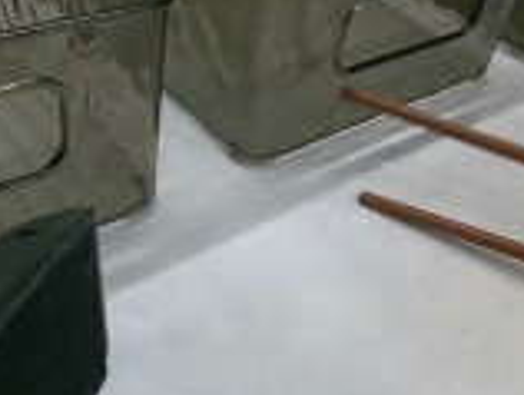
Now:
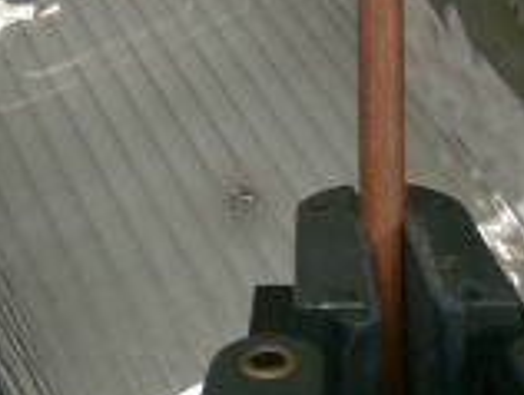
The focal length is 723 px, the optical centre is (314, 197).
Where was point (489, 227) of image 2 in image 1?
hidden
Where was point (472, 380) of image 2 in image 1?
on the gripper
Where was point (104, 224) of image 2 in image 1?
out of view
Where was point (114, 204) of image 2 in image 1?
out of view
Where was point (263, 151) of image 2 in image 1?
out of view
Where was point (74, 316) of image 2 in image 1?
out of view
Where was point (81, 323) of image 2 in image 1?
out of view
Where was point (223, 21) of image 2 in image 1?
out of view
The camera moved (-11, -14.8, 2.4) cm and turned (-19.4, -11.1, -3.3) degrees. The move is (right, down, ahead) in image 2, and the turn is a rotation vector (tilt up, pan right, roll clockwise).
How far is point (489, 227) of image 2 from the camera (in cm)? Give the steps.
Match in image 1: hidden, so can't triangulate
Depth ≈ 23.5 cm
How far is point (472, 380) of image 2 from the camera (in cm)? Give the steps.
Match in image 1: it moves with the camera, so can't triangulate
Depth ≈ 7.6 cm
